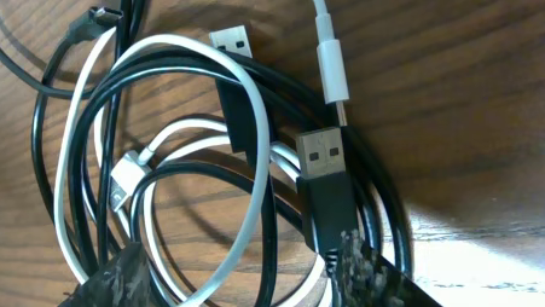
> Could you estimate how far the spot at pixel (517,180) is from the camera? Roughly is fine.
about 104 millimeters
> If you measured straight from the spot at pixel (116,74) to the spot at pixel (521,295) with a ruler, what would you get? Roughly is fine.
about 140 millimeters
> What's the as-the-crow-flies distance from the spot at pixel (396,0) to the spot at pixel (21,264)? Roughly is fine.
about 248 millimeters
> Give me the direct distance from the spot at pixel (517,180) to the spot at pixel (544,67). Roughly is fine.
about 28 millimeters
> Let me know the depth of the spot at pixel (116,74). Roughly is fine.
about 137 millimeters
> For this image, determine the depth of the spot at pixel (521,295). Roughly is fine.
about 109 millimeters
